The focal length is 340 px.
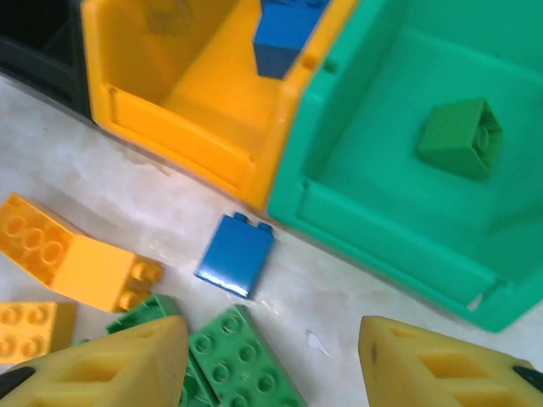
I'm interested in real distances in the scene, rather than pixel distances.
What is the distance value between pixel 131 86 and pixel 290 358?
0.183 meters

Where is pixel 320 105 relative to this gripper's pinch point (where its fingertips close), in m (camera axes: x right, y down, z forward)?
(0.019, -0.076, 0.040)

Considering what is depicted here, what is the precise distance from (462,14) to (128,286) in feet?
0.824

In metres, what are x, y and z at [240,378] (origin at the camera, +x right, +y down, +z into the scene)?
(-0.015, 0.082, 0.159)

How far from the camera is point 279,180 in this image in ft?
0.517

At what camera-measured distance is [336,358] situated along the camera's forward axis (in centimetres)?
17.7

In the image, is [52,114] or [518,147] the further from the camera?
[52,114]

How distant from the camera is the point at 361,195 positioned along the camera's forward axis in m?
0.197

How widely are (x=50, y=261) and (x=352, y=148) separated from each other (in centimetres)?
19.0

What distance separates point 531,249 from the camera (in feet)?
0.446

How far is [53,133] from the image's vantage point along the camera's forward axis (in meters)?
0.240

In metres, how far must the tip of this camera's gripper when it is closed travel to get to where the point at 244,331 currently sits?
0.080

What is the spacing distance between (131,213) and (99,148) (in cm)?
5.6

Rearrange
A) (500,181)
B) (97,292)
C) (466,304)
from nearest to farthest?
(466,304), (97,292), (500,181)

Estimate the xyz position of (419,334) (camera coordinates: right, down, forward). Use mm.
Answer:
(34, 30, 77)

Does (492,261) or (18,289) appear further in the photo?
(18,289)

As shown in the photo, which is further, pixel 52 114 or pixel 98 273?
pixel 52 114

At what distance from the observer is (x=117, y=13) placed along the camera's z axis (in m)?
0.171

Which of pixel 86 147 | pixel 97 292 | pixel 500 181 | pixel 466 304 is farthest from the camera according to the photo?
pixel 86 147

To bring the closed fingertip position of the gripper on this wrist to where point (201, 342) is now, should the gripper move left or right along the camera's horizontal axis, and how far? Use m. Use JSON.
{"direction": "left", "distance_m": 0.036}

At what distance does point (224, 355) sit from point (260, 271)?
4.7cm

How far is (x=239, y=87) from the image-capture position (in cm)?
23.0

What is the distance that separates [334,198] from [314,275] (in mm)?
57

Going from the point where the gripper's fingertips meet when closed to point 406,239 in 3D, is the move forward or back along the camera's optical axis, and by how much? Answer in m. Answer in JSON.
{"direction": "forward", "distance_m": 0.054}

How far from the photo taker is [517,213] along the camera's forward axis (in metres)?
0.162

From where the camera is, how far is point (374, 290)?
0.185m

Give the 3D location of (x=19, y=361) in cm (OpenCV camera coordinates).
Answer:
(-13.3, 8.2, 17.5)
